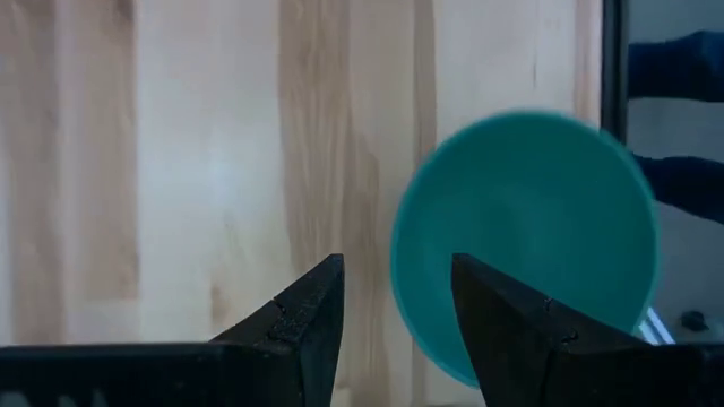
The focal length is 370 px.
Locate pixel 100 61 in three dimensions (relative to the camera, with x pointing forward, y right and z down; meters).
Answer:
(0.220, -0.161, -0.088)

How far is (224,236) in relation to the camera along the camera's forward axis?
237mm

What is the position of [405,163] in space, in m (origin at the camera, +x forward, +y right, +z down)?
(0.254, 0.028, -0.030)

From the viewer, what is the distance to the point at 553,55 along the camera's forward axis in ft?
0.883

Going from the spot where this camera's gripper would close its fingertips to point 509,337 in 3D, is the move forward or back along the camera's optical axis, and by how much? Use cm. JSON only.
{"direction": "back", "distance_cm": 3.7}

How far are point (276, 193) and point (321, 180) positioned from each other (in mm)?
31

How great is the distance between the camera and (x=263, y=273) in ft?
0.793

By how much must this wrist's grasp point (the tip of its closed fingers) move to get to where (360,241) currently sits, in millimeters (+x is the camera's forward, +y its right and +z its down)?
(142, -13, 5)

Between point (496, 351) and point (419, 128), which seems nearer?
point (496, 351)

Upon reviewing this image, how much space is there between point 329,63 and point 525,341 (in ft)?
0.719

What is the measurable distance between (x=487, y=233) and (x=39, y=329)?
0.968ft

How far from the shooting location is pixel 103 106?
0.727 feet

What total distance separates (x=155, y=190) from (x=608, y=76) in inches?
12.89

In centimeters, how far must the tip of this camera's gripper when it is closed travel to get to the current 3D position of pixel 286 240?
14.7

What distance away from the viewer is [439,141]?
258 mm

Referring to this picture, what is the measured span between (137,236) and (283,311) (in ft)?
0.667

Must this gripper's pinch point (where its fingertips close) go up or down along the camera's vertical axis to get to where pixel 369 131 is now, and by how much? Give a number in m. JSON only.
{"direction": "up", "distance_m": 0.070}

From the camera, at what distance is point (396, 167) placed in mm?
253

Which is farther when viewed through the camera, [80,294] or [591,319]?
[80,294]

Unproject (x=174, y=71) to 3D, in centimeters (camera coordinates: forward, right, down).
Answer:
(22.7, -11.9, -8.5)

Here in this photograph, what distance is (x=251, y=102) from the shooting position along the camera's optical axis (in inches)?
9.28

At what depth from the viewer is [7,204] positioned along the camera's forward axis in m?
0.216

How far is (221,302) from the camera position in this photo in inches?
9.37

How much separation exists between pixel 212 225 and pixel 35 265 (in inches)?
4.13

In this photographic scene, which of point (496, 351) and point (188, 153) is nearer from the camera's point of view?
point (496, 351)
